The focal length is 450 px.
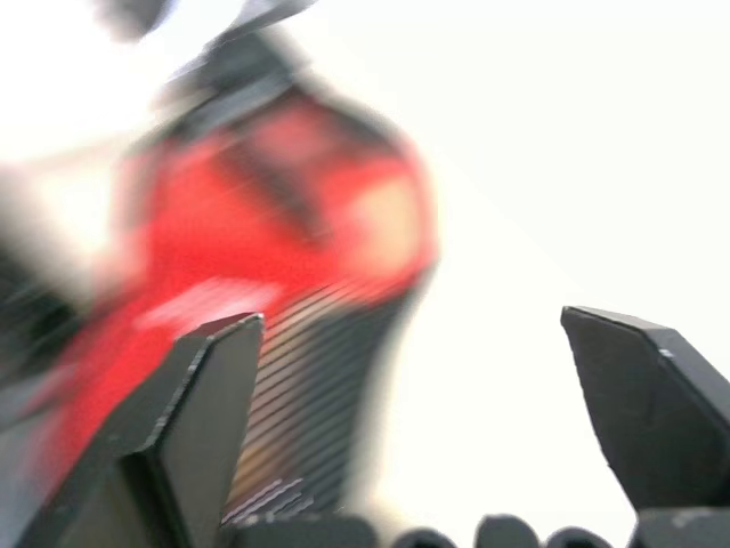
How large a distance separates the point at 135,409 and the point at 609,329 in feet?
0.275

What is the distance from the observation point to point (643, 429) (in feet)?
0.249

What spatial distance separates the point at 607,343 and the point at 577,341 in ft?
0.039

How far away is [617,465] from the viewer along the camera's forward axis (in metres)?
0.084

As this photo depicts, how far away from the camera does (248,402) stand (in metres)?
0.093

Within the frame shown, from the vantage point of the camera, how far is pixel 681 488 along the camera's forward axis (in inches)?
2.68

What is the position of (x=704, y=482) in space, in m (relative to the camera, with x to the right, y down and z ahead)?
(0.050, 0.030, 0.064)

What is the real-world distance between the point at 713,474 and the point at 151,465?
78 millimetres

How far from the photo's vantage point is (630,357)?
0.080 metres

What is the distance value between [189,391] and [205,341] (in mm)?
12

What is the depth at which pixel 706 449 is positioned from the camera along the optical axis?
0.064 metres

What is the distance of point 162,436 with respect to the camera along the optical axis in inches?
2.34

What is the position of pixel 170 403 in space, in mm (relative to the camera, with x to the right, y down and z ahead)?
(-27, 18, 64)

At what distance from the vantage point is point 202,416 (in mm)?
70

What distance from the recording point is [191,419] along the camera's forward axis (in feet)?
0.217

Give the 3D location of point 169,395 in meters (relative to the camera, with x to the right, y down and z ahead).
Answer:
(-0.028, 0.018, 0.066)
